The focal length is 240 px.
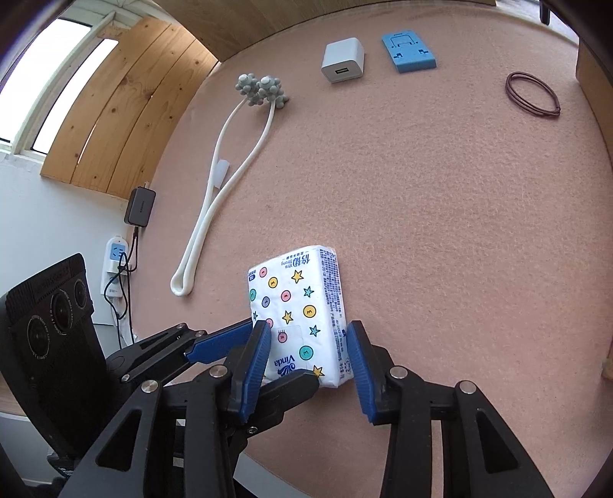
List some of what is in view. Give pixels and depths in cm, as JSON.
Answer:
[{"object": "white tissue pack", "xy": [295, 291], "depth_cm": 11.1}]

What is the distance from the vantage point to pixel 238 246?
193mm

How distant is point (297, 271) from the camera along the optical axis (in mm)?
113

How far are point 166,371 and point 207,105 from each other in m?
0.40

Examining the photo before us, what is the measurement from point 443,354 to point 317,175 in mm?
141

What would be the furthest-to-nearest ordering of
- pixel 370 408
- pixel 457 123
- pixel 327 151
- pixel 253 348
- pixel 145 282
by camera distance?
pixel 145 282, pixel 327 151, pixel 457 123, pixel 253 348, pixel 370 408

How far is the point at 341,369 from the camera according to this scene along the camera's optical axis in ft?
0.32

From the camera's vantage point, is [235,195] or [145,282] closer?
[235,195]

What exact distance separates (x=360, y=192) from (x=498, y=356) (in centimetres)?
12.6

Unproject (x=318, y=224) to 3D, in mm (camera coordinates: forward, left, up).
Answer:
(154, -7, 27)

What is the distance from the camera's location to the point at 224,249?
0.20m

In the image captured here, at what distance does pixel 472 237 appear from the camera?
0.335 feet

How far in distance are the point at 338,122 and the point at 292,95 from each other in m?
0.08

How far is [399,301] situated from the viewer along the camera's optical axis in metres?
0.12

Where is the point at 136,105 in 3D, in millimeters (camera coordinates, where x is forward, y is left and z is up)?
(295, 343, 320)

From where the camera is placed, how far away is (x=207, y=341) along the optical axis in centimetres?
12.8

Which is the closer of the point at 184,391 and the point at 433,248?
the point at 184,391

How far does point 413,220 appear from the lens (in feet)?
0.40
